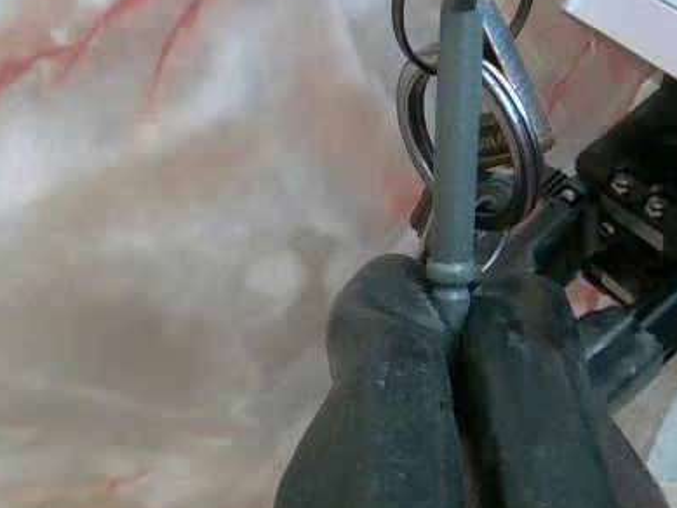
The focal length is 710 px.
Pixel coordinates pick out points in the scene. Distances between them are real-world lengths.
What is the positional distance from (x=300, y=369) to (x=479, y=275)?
210mm

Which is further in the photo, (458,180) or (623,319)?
(623,319)

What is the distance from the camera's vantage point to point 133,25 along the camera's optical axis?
0.630 feet

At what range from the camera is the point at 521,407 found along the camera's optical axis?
0.07 m

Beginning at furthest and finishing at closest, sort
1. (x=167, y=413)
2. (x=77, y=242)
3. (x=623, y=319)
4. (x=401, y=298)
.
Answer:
(x=167, y=413) > (x=77, y=242) > (x=623, y=319) > (x=401, y=298)

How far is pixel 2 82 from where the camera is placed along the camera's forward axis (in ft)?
0.59

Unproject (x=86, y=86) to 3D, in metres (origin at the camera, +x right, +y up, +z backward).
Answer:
(-0.066, 0.044, -0.193)

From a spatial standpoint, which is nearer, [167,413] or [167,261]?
[167,261]

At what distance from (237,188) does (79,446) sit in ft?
0.34

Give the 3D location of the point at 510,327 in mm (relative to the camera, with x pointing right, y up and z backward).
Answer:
(19, -8, -79)

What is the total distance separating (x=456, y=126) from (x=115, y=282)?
164mm

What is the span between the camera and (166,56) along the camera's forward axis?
0.658 feet

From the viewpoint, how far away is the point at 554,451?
0.198ft

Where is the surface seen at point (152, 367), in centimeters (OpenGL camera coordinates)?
(-6.4, -4.0, -25.0)

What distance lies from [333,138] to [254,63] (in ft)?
0.14

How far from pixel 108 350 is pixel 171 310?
0.93 inches

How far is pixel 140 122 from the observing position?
0.21m

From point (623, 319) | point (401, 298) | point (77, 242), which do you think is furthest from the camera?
point (77, 242)

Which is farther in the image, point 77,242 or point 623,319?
point 77,242

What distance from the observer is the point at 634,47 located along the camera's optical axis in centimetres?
11.7

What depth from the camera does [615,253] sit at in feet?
0.55

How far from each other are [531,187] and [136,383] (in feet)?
0.58

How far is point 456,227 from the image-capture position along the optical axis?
0.09 m
